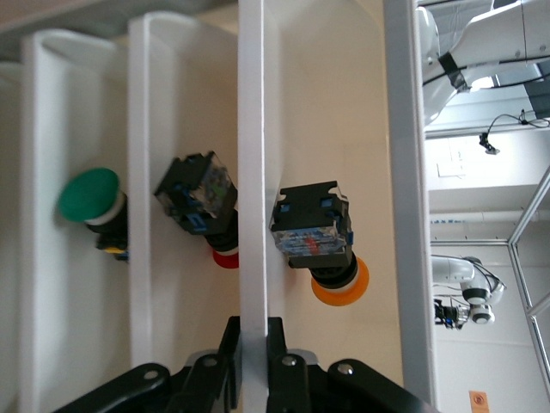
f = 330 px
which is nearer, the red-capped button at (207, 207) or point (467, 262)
red-capped button at (207, 207)
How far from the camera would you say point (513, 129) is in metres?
1.570
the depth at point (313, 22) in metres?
0.184
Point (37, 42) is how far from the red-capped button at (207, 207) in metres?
0.136
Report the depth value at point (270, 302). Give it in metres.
0.160
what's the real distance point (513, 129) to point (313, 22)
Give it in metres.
1.794
